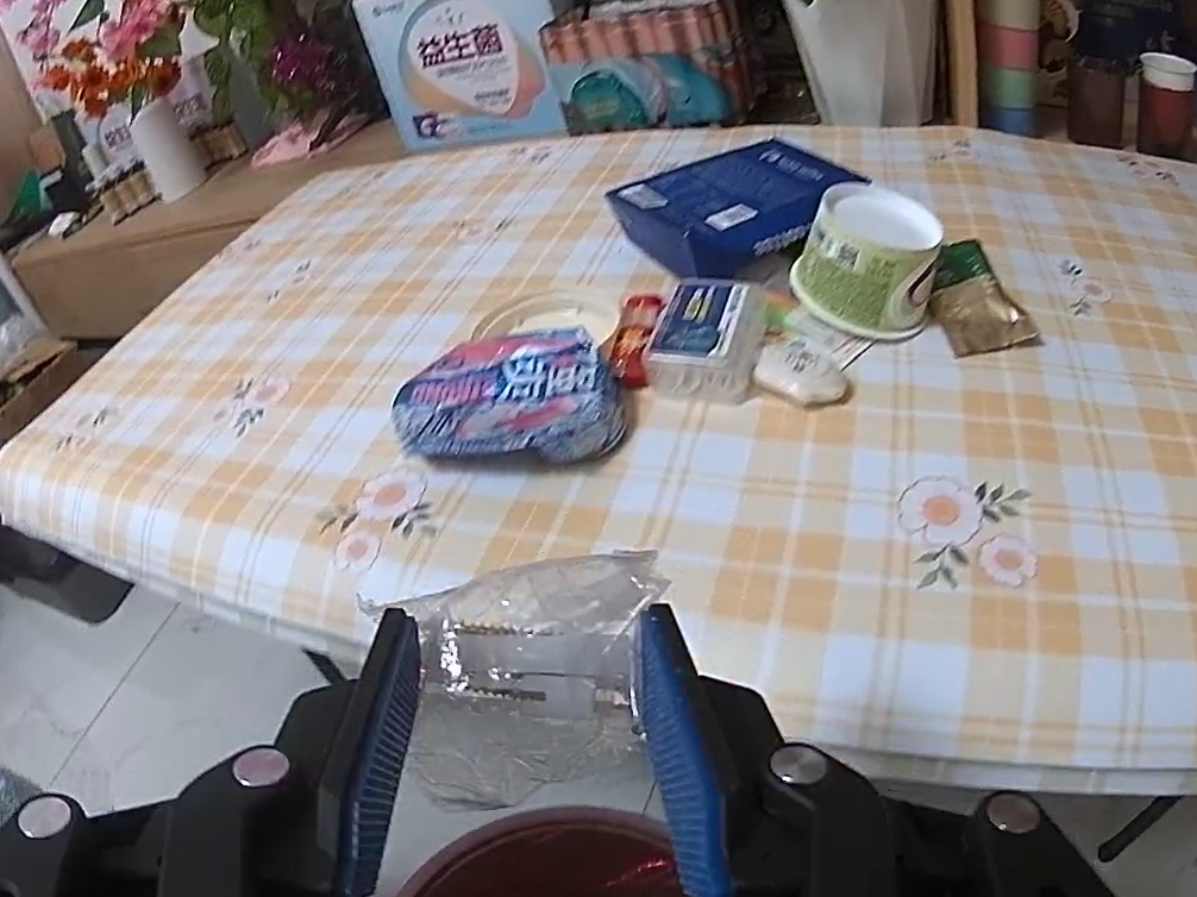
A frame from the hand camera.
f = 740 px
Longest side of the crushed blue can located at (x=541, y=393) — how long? about 12.2 centimetres
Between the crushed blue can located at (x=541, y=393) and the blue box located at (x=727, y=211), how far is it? about 18.6 centimetres
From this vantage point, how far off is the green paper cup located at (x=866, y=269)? about 34.5 centimetres
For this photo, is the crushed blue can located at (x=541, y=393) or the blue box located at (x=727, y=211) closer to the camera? the crushed blue can
